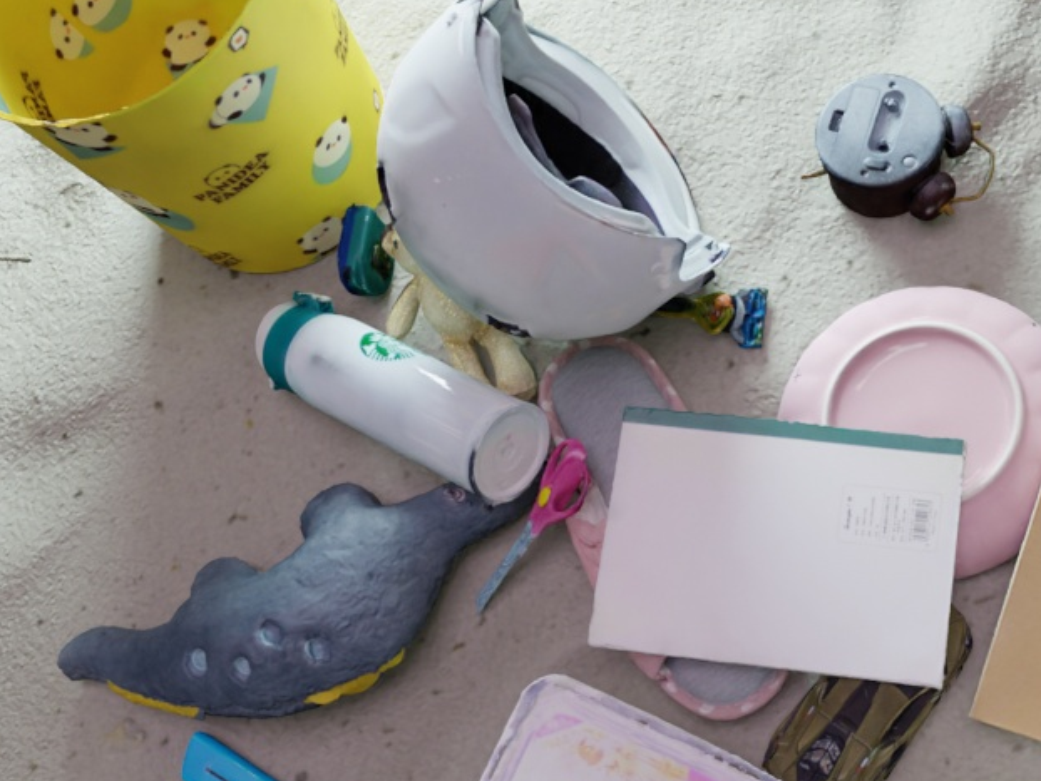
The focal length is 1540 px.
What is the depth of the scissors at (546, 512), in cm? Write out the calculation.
Edges: (569, 439), (480, 612)
Physical size parallel to the image plane ≈ 12.3 cm
Size in the image = sqrt((569 - 480)^2 + (612 - 439)^2) = 195 px
Depth = focal length * physical size / size in the image = 1540 * 12.3 / 195 = 97.1 cm
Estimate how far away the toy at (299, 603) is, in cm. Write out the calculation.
Edges: (154, 707), (528, 489)
Physical size parallel to the image plane ≈ 27.7 cm
Size in the image = sqrt((528 - 154)^2 + (707 - 489)^2) = 433 px
Depth = focal length * physical size / size in the image = 1540 * 27.7 / 433 = 98.5 cm
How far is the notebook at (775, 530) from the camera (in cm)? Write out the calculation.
Edges: (606, 527), (954, 566)
Physical size parallel to the image plane ≈ 20.8 cm
Size in the image = sqrt((954 - 606)^2 + (566 - 527)^2) = 350 px
Depth = focal length * physical size / size in the image = 1540 * 20.8 / 350 = 91.5 cm
